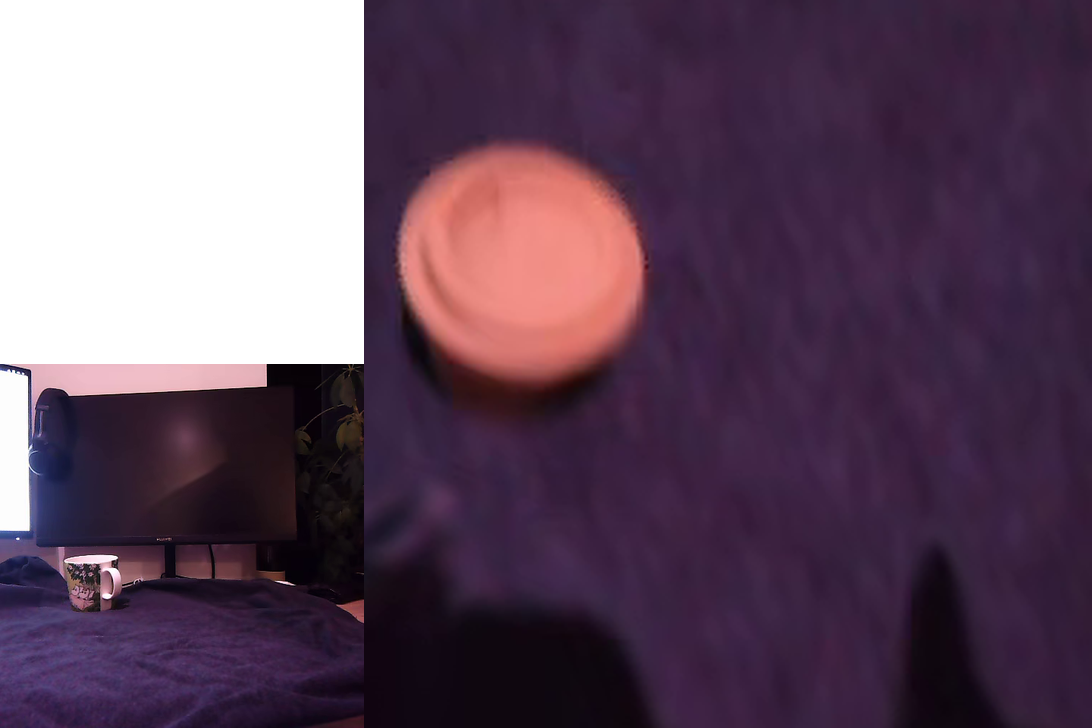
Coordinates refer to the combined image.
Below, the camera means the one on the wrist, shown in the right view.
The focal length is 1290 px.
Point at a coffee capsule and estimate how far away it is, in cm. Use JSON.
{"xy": [526, 265], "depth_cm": 16.0}
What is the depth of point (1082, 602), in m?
0.194
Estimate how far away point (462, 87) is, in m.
0.205
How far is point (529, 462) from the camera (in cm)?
18.0
